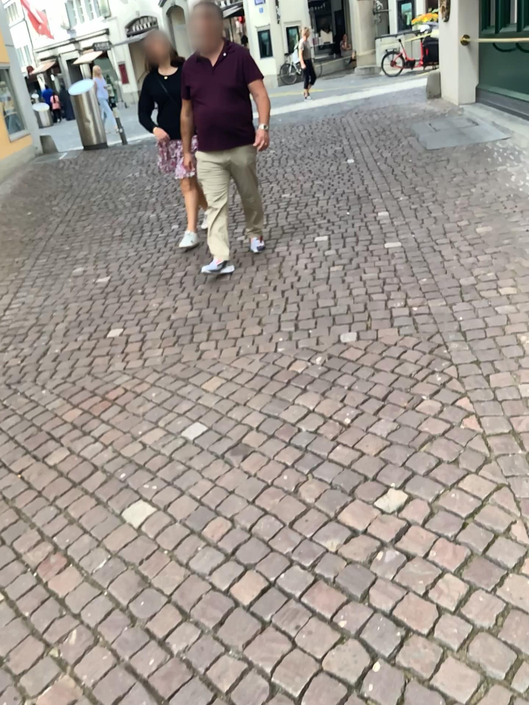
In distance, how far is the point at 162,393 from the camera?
2906 millimetres

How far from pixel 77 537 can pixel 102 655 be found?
53 centimetres

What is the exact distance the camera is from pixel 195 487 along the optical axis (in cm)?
224

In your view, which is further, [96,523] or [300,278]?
[300,278]

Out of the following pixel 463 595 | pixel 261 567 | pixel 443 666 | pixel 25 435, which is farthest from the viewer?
pixel 25 435

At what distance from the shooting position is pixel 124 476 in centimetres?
239

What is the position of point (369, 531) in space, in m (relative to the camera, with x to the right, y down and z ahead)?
(0.34, 0.59, 1.88)

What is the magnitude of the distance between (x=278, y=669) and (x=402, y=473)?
0.80 metres

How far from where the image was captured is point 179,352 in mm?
3270

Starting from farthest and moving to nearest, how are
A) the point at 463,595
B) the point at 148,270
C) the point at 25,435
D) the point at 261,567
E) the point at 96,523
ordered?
the point at 148,270
the point at 25,435
the point at 96,523
the point at 261,567
the point at 463,595

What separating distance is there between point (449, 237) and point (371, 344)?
4.99ft

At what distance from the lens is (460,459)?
2.09m

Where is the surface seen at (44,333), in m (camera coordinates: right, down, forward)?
(-1.45, -0.08, 3.91)

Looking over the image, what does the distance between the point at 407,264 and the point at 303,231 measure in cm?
109

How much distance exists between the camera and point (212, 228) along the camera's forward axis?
464 centimetres

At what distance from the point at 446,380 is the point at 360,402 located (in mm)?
387

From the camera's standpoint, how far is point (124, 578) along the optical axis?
1.92 m

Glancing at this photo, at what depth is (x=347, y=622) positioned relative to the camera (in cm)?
161

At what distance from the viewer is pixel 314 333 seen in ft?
10.3

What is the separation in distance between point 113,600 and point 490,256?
9.47 ft

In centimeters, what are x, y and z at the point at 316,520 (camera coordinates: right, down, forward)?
(18, 58, 197)

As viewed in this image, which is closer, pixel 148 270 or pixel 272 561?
pixel 272 561

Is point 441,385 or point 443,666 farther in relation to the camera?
point 441,385
